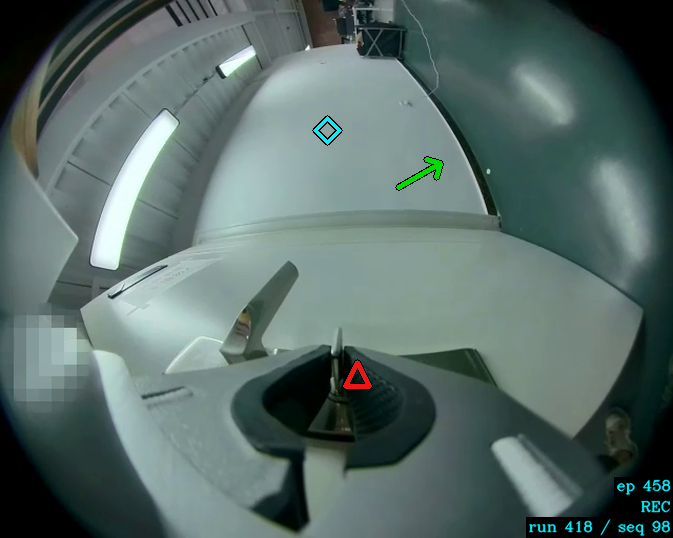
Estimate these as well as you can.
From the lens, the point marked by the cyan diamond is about 101.7cm away.
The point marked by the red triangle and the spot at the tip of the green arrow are 135.2cm apart.
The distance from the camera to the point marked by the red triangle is 8.2cm.
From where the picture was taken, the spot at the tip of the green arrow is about 88.8cm away.
